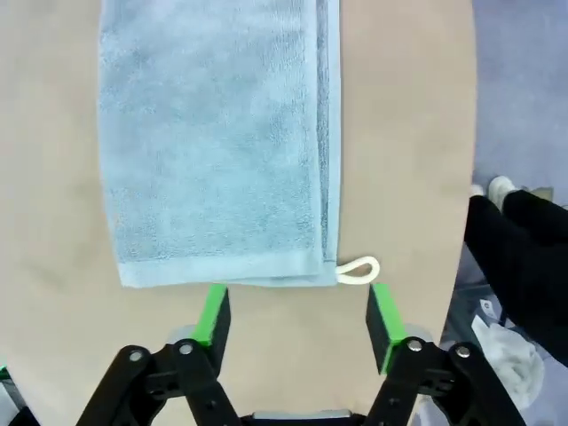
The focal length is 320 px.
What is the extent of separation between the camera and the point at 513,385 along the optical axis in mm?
719

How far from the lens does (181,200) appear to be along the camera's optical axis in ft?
0.752

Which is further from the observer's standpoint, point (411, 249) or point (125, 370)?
point (411, 249)

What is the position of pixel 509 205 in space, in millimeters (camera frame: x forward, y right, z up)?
(844, 705, 45)

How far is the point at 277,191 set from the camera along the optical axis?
0.221m

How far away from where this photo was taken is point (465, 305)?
3.245 ft

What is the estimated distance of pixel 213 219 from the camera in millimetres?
231

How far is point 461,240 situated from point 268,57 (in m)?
0.195

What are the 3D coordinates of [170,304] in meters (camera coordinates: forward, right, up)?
(0.259, -0.099, -0.073)

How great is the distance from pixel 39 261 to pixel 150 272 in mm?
144

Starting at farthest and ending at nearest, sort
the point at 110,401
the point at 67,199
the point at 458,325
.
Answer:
the point at 458,325, the point at 67,199, the point at 110,401

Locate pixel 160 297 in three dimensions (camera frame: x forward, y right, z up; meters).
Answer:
(0.258, -0.108, -0.067)

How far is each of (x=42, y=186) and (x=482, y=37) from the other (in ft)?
4.329

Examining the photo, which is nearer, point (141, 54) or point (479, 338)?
point (141, 54)

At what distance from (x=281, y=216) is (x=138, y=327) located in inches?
6.90

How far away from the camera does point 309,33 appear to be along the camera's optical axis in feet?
0.621

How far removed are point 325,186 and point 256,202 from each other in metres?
0.049

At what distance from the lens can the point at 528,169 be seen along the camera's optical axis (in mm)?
1010

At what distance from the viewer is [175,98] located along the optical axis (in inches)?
8.20

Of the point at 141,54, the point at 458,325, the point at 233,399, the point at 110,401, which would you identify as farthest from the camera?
the point at 458,325

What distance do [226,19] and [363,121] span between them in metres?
0.118

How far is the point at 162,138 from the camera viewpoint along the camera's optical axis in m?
0.217
